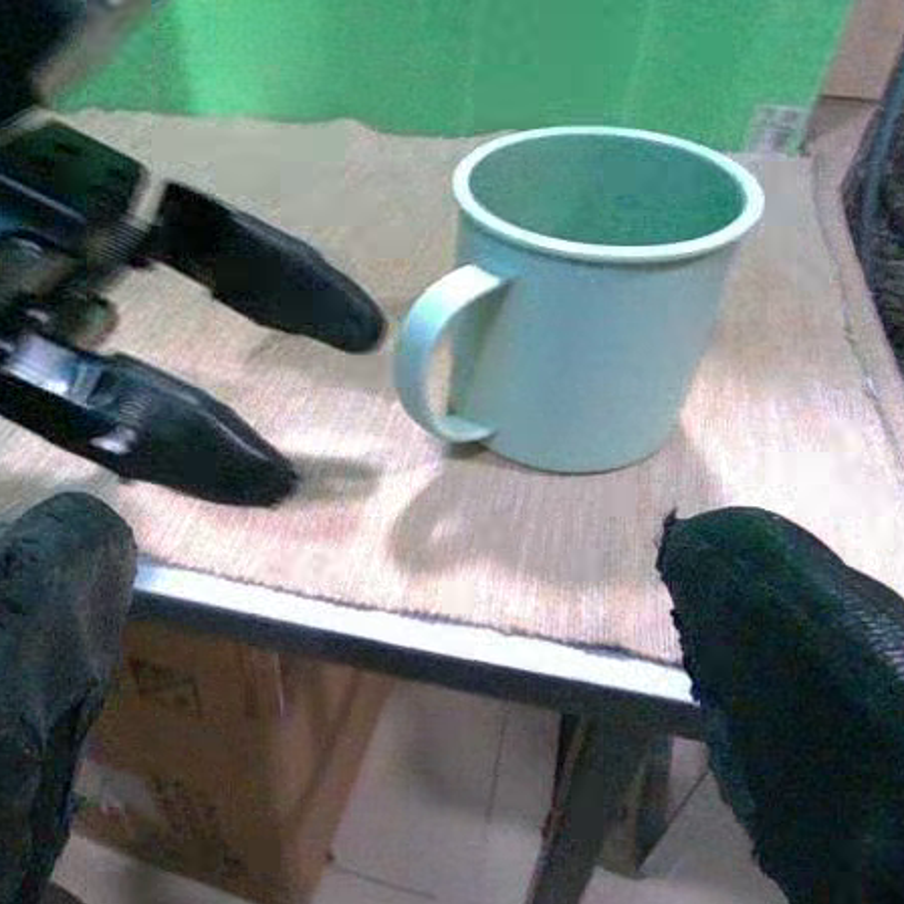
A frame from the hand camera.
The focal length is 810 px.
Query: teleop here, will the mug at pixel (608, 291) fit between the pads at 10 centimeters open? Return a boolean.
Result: true
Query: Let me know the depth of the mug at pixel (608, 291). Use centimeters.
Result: 21.3 centimeters
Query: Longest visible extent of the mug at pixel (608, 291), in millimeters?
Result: 108 millimeters
